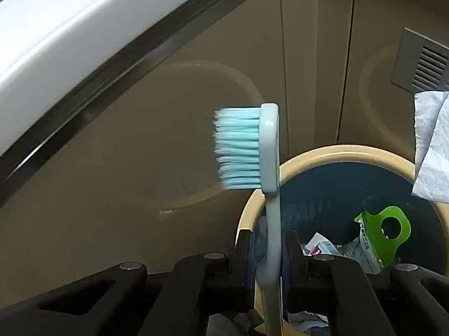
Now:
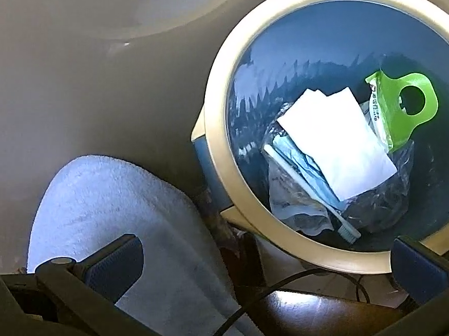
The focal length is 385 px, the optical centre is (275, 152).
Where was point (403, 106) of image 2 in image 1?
[385, 234]
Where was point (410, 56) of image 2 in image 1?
[386, 196]
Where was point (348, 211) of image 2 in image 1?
hidden
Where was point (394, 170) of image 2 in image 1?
hidden
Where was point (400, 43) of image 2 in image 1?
[377, 188]
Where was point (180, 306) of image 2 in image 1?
out of view
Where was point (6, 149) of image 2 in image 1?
hidden
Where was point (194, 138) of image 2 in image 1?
hidden
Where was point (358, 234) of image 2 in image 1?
out of view
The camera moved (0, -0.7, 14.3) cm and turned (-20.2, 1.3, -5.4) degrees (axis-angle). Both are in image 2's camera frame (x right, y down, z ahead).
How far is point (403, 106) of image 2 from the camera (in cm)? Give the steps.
In image 1: (385, 234)
Lens distortion: too large to triangulate
Estimated depth: about 46.8 cm
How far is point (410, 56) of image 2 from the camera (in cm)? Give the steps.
In image 1: (386, 196)
Lens distortion: too large to triangulate
Estimated depth: about 42.6 cm
